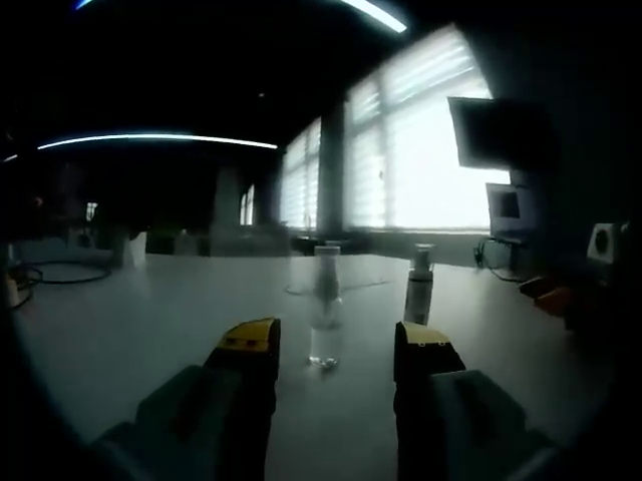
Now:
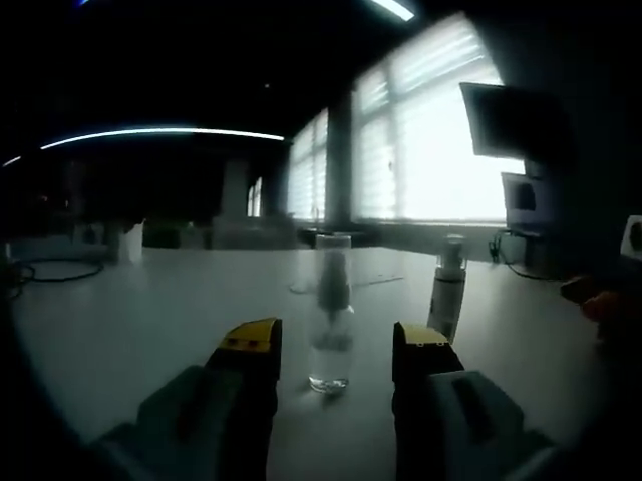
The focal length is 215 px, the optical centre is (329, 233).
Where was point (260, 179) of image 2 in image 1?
[252, 187]
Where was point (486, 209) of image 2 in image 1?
[471, 217]
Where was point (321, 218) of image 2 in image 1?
[313, 226]
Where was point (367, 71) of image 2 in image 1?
[360, 82]
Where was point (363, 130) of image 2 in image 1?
[355, 140]
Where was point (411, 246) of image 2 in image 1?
[401, 253]
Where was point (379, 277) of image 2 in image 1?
[369, 281]
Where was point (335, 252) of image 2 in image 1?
[327, 256]
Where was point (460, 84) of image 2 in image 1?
[448, 98]
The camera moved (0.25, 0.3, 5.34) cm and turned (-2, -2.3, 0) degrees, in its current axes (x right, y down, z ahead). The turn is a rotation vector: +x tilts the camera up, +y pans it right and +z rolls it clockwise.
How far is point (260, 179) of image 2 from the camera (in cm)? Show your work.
Same point in image 1: (252, 187)
Lens distortion: small
With the camera's turn undone = (252, 187) rotated by (2, 2.3, 0) degrees = (261, 180)
Shift in x = 261 - 260 = 1 px, too small to triangulate
Depth ≈ 389.2 cm
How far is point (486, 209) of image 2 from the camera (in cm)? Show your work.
Same point in image 1: (471, 217)
Lens distortion: too large to triangulate
Depth ≈ 100.3 cm
